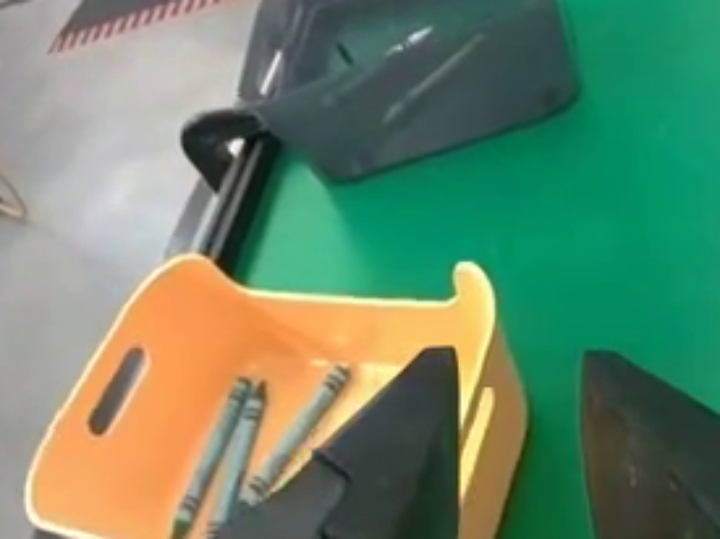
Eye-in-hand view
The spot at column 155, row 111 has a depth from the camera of 2.63 m.
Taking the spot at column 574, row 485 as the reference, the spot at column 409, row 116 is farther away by 0.14 m.
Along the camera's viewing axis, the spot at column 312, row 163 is 0.53 m out.
